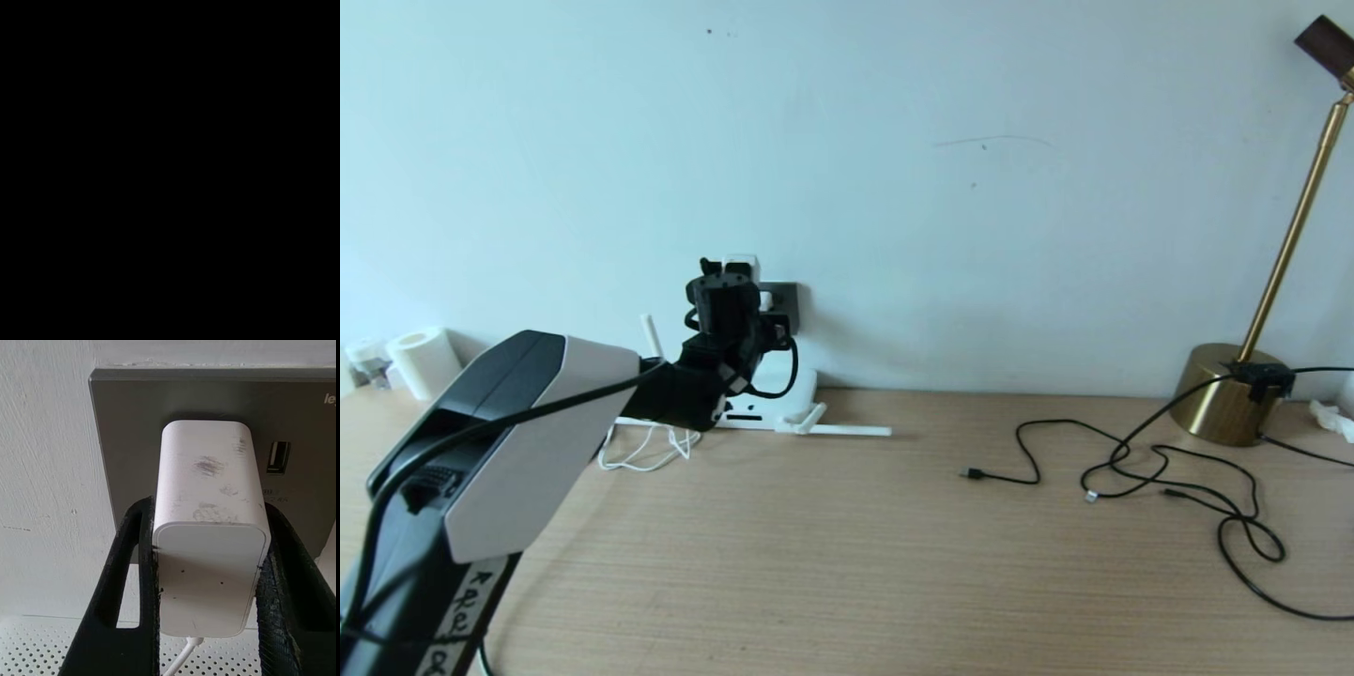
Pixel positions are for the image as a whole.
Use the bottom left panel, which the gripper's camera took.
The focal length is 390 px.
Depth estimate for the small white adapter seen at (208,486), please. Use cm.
Approximately 10.5 cm.

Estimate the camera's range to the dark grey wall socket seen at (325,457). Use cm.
Around 13.2 cm.

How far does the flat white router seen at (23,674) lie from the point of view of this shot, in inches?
About 8.7 in from the camera.

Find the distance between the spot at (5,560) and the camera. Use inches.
Maybe 8.2 in.

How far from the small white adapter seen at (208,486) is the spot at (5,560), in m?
That's roughly 0.146 m.

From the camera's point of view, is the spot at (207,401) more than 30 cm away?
no

